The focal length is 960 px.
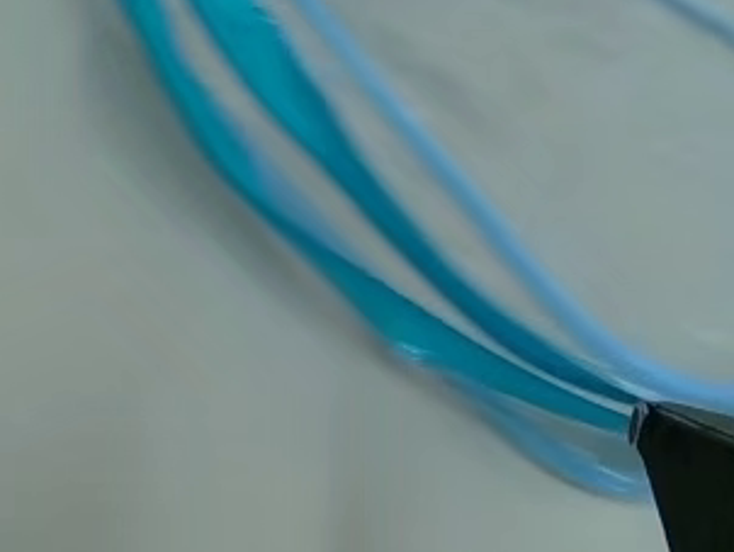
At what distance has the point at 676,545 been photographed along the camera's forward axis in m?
0.10

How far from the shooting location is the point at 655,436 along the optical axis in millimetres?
102

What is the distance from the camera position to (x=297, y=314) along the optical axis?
0.22 metres

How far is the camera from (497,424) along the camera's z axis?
0.20 metres
